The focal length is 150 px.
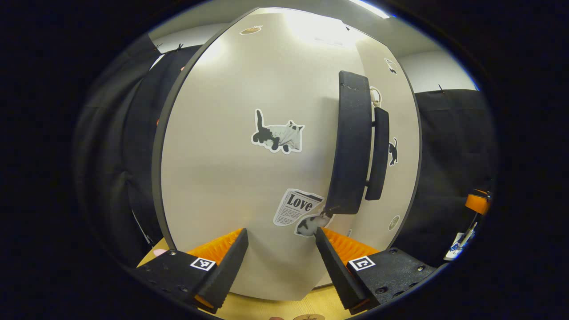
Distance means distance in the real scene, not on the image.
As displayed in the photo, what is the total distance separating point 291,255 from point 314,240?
0.041 meters

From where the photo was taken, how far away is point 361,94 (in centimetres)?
10.5

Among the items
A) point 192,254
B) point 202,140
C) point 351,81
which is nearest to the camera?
point 192,254

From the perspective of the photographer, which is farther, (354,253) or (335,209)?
(335,209)

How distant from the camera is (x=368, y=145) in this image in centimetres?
11.0

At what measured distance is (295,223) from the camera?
149 millimetres

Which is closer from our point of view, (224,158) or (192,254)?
(192,254)

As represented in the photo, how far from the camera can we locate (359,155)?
0.111 m

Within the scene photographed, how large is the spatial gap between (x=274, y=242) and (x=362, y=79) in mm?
228

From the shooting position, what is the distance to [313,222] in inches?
6.03

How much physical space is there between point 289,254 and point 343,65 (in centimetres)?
30.9

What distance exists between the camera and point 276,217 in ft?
0.474

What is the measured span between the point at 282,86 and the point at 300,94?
0.073 feet

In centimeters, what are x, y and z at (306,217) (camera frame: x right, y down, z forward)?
(2.7, 7.2, 15.1)

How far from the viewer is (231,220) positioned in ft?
0.445

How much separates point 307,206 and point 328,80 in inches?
6.85

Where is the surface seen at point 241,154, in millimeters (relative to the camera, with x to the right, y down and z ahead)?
(-41, -8, 132)

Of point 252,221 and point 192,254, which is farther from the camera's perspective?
point 252,221

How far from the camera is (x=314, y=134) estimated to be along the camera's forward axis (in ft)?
0.475

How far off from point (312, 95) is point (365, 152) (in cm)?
9.0

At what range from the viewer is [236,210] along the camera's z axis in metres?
0.136

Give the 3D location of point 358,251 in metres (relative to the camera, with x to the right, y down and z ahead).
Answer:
(0.061, 0.083, 0.083)

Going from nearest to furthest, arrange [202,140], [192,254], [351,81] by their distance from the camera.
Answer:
[192,254] → [351,81] → [202,140]
